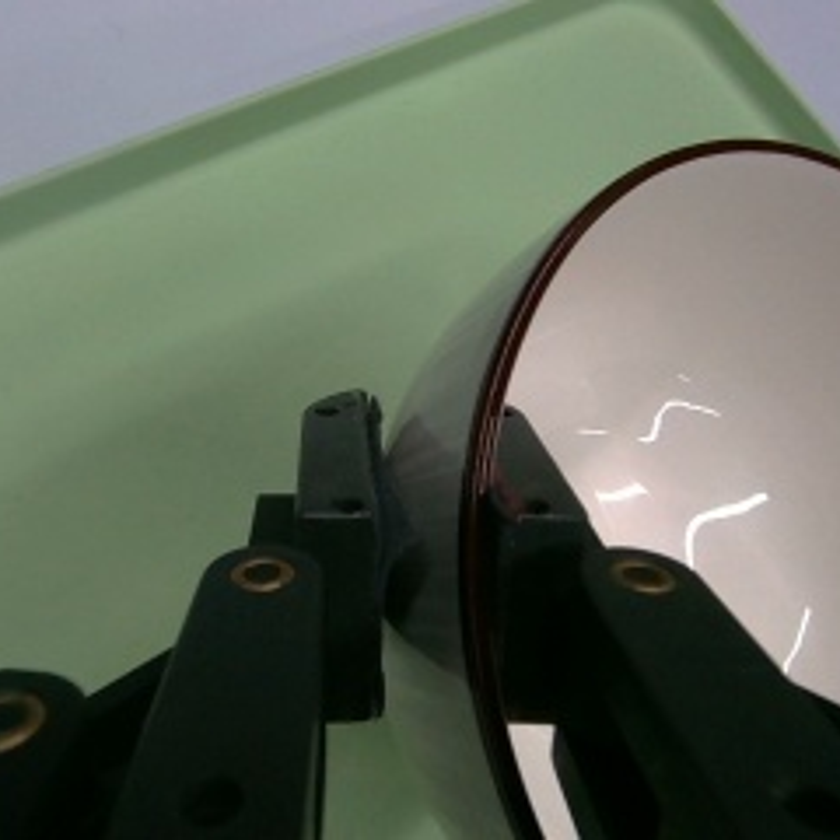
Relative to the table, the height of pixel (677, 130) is 0.0 inches.
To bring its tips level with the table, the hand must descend 3.1 inches.
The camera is 7.1 inches above the table.
